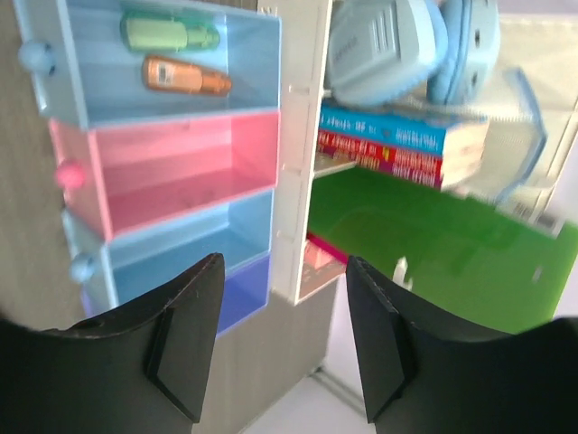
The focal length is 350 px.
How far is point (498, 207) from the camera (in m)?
0.407
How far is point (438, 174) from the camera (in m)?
0.306
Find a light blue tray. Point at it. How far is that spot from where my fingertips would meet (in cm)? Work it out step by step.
Where the fingertips would meet: pixel (283, 259), depth ≈ 14.9 cm
Light blue tray: pixel (227, 54), depth ≈ 33.8 cm
Ahead = object depth - fingertip depth = 33.8 - 14.9 = 18.9 cm
Right of the fingertips ≈ -5.8 cm
Down from the fingertips ≈ -17.4 cm
Distance = √(ahead² + right² + down²) = √(18.9² + (-5.8)² + (-17.4)²) = 26.3 cm
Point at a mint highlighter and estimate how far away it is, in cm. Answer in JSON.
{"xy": [172, 34], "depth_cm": 28.0}
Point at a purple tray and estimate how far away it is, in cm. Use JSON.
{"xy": [242, 293], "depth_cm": 41.8}
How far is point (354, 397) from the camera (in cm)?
76.1
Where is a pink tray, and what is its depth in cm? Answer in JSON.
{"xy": [172, 173], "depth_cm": 33.6}
